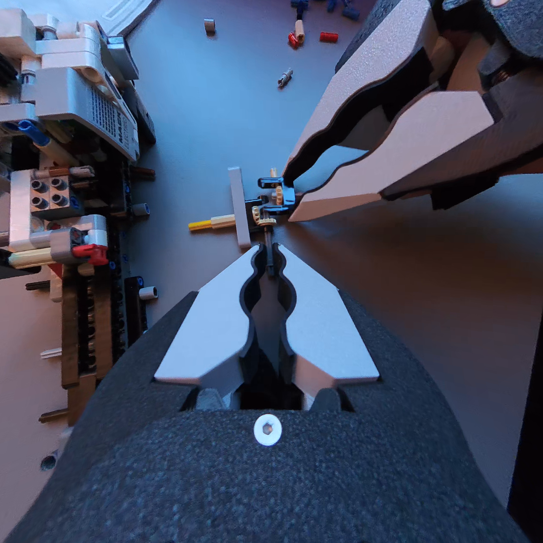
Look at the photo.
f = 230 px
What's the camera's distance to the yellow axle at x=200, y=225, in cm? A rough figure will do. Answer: 15
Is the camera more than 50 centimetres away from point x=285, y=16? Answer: No.
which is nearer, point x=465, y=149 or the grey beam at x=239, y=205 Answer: point x=465, y=149
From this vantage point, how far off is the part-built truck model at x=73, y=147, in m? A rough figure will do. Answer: 0.11
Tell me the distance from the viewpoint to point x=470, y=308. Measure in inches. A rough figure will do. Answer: 6
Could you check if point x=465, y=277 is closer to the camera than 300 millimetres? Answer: Yes.
